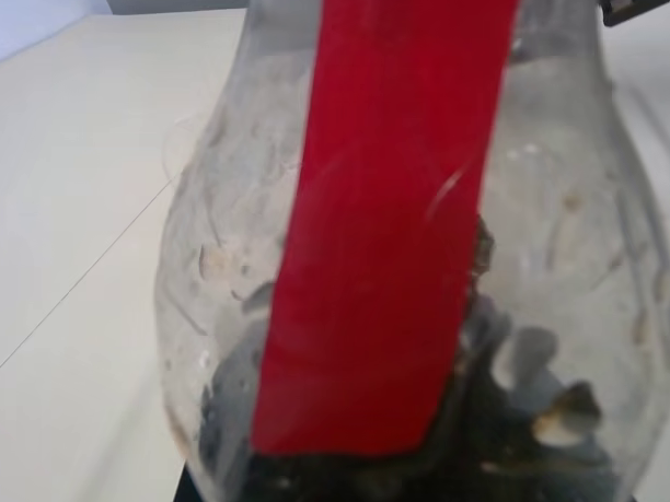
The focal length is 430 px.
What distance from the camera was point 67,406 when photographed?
0.180 m

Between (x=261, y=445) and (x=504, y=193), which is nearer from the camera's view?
(x=261, y=445)

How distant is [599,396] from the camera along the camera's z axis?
0.345ft

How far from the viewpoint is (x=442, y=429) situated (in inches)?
3.02

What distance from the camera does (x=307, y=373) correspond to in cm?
9.4

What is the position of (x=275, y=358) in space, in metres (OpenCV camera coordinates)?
(-0.014, 0.025, 0.101)

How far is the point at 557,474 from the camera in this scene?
8.2cm

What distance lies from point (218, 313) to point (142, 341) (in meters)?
0.088

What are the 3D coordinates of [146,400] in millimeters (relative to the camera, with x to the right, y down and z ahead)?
(-78, 62, 177)

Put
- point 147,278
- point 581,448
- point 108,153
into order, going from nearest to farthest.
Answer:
1. point 581,448
2. point 147,278
3. point 108,153

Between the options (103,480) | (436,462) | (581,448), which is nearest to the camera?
(436,462)

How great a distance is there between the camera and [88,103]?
0.419m

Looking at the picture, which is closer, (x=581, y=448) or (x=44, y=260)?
(x=581, y=448)

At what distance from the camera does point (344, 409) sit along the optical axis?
0.084 metres

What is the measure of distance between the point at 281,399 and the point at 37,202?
11.66 inches

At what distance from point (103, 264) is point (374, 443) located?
221 millimetres

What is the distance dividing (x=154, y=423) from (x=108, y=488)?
1.01 inches

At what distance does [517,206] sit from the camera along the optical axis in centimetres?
16.7

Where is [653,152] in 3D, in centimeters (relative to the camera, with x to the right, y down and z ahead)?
(18.8, -5.8, 25.4)

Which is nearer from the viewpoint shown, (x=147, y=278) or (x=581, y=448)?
(x=581, y=448)

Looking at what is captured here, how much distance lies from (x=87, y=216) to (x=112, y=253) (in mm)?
51

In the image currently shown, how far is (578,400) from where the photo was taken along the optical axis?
0.100 meters

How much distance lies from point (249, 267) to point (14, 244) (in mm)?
213
